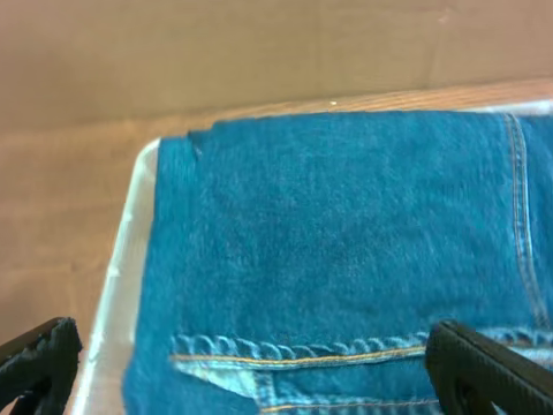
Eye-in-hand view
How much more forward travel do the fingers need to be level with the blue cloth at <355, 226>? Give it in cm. 17.4 centimetres
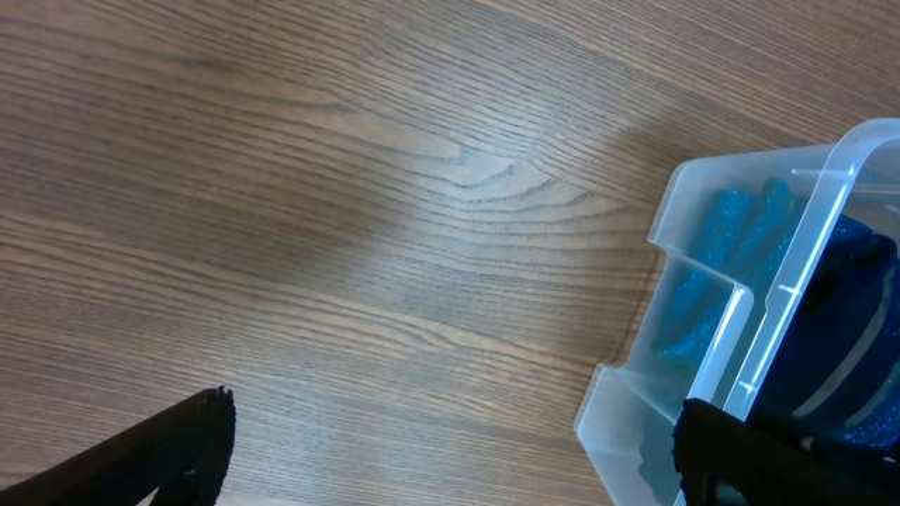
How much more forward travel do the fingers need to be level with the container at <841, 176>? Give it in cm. 12.6 centimetres
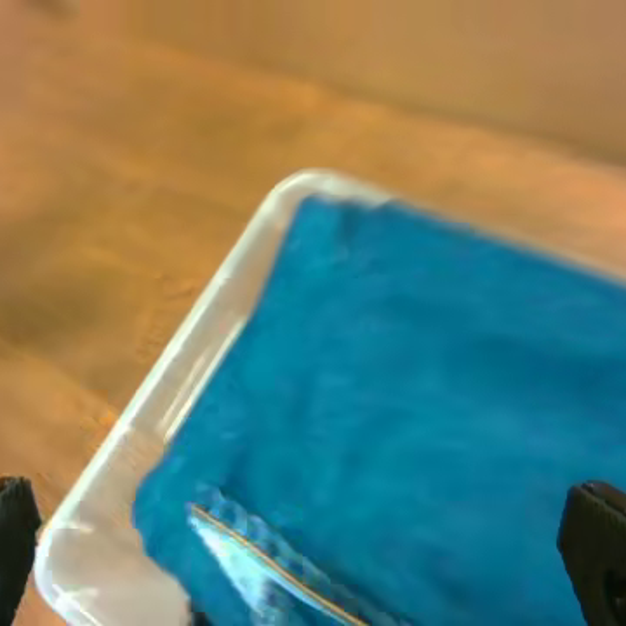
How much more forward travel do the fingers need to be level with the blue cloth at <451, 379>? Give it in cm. 22.7 centimetres
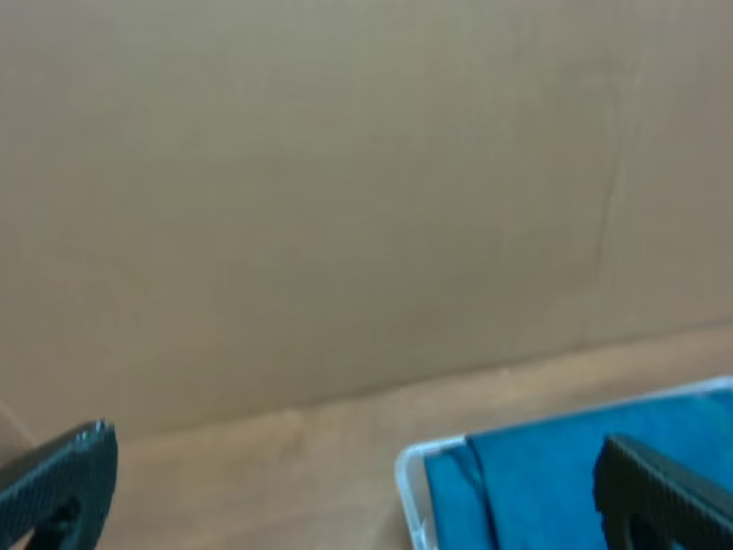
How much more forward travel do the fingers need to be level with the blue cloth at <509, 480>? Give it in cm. 24.4 centimetres
